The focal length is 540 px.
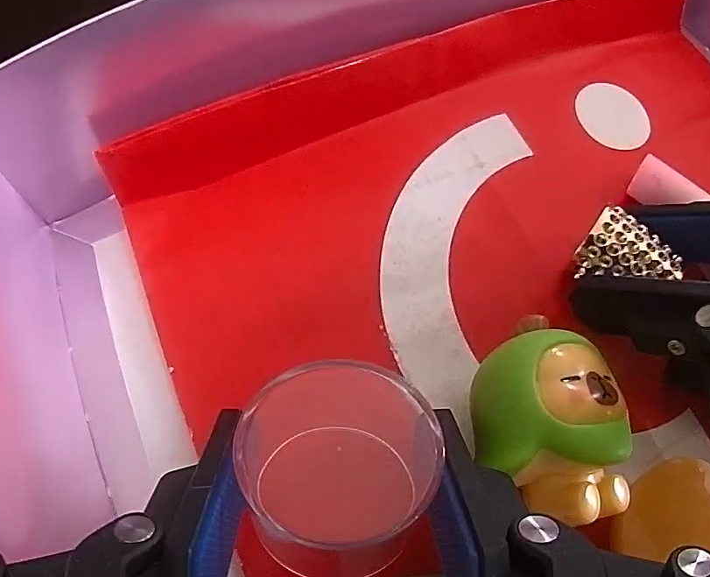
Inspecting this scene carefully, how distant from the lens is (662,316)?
116mm

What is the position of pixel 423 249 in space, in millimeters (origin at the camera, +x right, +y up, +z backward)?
(20, 12, -158)

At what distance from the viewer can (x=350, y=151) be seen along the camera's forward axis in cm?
17.1

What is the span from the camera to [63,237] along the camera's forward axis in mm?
161

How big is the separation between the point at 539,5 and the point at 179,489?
0.185 metres

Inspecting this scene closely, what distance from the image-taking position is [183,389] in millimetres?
141

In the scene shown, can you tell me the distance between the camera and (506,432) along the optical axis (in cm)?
10.4

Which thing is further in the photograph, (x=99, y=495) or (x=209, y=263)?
(x=209, y=263)

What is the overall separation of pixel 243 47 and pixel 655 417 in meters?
0.158

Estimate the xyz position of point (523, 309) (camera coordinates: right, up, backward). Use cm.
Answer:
(4.9, -0.6, -15.0)

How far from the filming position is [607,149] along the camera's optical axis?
6.86 inches

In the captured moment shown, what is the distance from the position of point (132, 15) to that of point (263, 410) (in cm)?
10.3

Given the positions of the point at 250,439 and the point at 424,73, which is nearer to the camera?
the point at 250,439

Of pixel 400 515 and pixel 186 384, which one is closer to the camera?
pixel 400 515

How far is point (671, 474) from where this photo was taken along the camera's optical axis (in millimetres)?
110

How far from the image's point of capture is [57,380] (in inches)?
5.16

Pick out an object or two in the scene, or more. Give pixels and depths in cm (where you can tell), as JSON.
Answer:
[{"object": "red-lined box", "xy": [12, 274], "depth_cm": 12.7}, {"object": "capybara figurine", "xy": [554, 423], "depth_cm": 10.1}, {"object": "clear plastic cup", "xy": [338, 475]}]

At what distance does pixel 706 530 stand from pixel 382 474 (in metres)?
0.087
